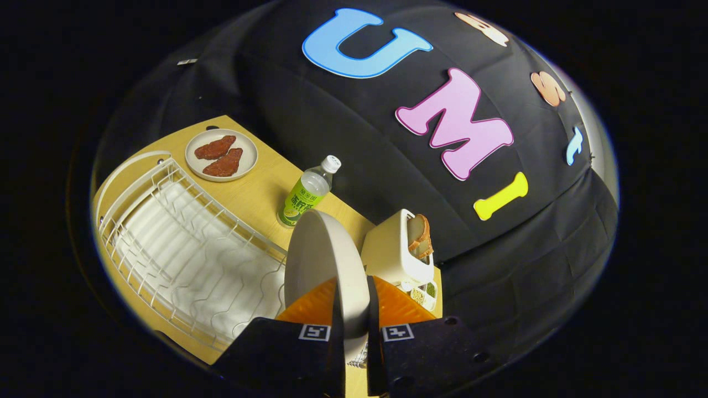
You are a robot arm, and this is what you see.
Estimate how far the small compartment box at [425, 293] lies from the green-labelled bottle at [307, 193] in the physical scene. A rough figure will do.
51 cm
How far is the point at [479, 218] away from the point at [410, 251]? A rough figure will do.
51 cm
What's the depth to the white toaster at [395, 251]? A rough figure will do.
33 cm
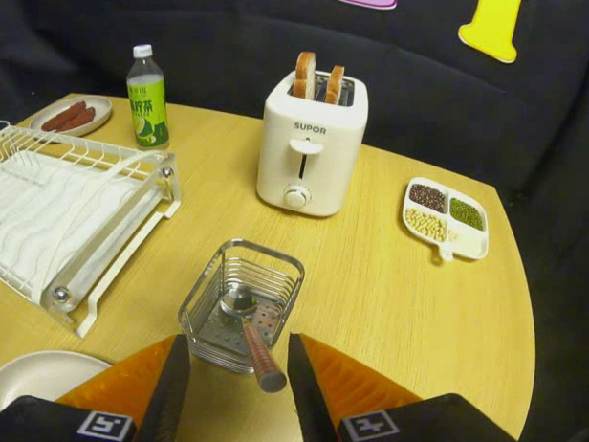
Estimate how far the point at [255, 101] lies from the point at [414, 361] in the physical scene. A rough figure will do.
63 cm
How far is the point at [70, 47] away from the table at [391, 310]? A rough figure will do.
98 cm
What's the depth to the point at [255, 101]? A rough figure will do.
65 cm
